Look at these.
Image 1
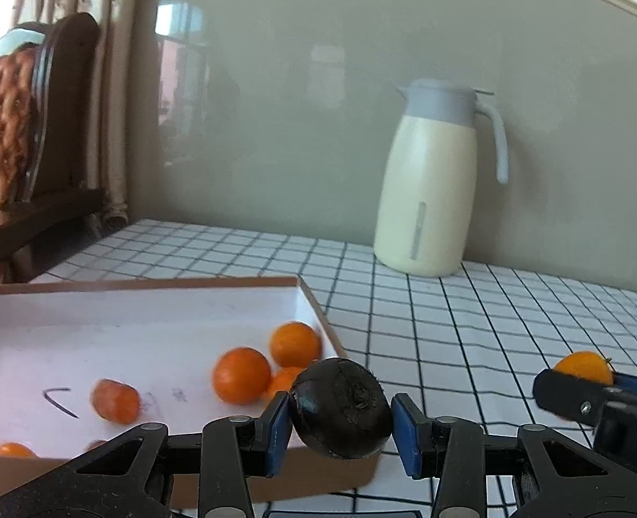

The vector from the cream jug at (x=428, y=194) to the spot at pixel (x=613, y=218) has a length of 411 millimetres.
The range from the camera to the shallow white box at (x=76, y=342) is 309 millimetres.
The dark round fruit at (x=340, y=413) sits 127 millimetres from the camera.
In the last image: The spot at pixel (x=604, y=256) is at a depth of 614 millimetres.
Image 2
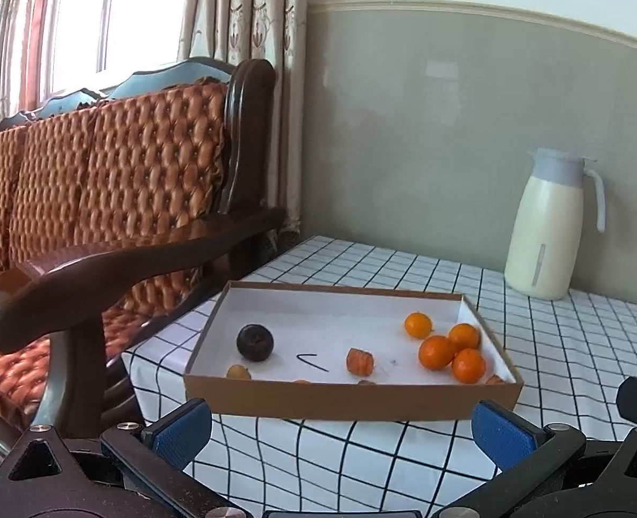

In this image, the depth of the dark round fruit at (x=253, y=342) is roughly 436 millimetres.
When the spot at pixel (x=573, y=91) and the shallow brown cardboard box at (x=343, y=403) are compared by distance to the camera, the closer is the shallow brown cardboard box at (x=343, y=403).
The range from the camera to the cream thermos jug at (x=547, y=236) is 620 millimetres.
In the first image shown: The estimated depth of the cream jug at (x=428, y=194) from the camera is 508 millimetres.
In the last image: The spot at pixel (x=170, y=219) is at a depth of 820 millimetres.
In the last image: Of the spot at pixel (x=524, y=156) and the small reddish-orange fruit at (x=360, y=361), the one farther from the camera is the spot at pixel (x=524, y=156).
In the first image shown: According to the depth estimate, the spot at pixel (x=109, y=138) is 653 millimetres from the camera.
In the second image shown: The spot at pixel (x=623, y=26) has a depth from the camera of 549 millimetres.
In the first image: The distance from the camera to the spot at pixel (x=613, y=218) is 592 millimetres.
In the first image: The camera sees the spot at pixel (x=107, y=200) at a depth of 690 millimetres.
